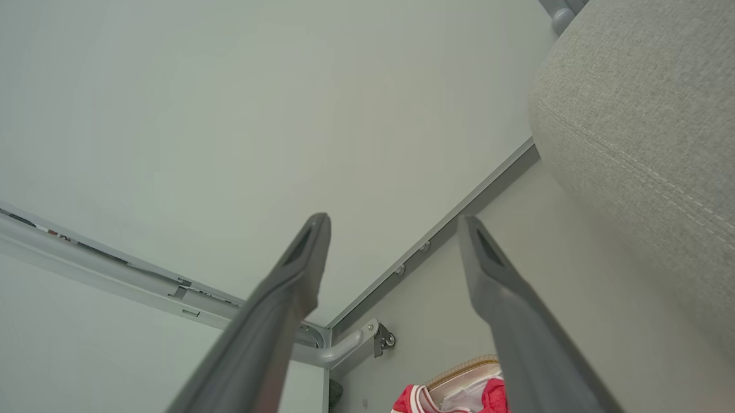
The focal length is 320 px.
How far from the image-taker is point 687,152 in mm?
172

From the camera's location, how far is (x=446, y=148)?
659 millimetres

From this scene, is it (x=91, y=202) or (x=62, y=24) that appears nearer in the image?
(x=62, y=24)

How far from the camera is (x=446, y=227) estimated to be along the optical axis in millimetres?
863

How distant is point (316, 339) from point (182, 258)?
0.43 metres

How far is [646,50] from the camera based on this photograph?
8.24 inches

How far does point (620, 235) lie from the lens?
24.8cm

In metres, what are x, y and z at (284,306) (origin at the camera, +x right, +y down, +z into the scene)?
(-0.020, 0.024, 0.079)

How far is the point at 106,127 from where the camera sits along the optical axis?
0.59m

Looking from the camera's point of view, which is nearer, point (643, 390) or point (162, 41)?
point (643, 390)

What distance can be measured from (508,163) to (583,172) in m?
0.45

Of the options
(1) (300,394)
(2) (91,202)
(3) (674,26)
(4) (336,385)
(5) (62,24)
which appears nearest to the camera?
(3) (674,26)

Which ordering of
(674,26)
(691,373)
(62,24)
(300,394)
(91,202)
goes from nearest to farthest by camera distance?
(674,26), (691,373), (62,24), (91,202), (300,394)

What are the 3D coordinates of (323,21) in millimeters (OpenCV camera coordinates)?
(-72, -305, 514)

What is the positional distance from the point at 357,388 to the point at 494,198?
60.6 cm

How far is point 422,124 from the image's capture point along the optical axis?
24.64 inches

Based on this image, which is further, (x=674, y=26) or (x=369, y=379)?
(x=369, y=379)

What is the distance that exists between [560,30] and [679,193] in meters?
0.49

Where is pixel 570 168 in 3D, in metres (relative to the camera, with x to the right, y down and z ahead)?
(0.191, -0.036, 0.288)

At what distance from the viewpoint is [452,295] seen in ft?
2.38

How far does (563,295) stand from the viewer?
521 mm

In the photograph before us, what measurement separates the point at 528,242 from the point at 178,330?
75.4 centimetres

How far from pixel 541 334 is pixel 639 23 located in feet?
0.94
